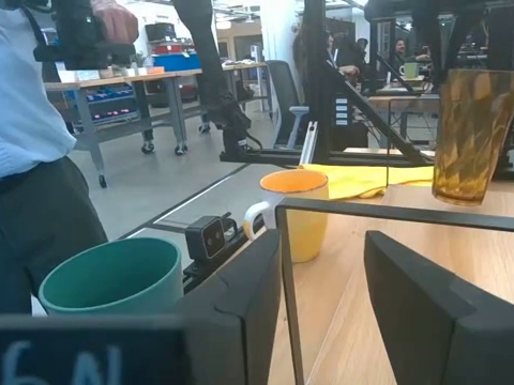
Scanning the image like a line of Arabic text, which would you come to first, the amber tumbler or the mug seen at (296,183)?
The amber tumbler
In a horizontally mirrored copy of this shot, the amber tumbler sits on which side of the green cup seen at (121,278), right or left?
Left
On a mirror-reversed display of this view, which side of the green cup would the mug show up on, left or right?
Left
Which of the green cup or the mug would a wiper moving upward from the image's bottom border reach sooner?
The green cup
